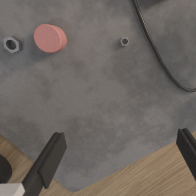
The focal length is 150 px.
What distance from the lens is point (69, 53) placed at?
19.7cm

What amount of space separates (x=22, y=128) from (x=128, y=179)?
0.202 meters

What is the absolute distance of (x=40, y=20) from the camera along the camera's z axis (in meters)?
0.187

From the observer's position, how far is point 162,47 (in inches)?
7.16

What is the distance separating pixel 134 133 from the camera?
0.233 m

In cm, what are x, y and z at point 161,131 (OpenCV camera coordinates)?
(10.3, 5.5, 22.8)

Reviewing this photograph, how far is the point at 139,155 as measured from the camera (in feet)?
0.817

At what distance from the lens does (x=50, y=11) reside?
0.183m

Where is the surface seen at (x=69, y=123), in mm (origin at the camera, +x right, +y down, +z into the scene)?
(-42, 39, 236)

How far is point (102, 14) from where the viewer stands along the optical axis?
17.7 cm

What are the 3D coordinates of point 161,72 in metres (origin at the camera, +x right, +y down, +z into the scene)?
(0.086, -0.035, 0.194)

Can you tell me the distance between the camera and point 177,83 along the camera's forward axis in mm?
192

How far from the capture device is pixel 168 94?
204 mm
